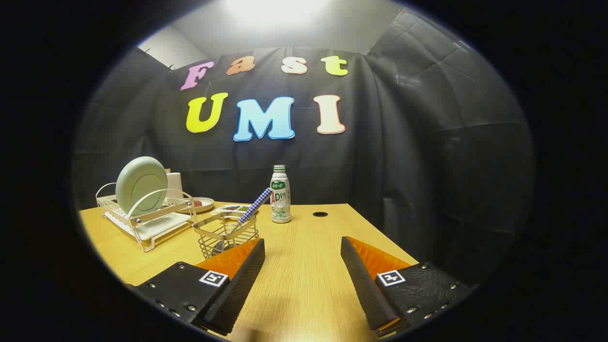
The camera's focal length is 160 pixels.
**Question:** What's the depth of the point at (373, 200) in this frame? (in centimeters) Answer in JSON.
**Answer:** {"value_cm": 75.8}

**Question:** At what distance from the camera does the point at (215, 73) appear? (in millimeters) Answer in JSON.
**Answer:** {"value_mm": 864}

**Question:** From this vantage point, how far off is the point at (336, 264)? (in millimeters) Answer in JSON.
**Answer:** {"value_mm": 201}

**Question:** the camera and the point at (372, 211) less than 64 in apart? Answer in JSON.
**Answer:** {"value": true}

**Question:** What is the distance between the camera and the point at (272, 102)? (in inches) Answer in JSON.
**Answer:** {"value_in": 32.8}

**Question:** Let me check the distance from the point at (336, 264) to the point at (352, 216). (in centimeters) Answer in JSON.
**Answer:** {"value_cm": 25.7}

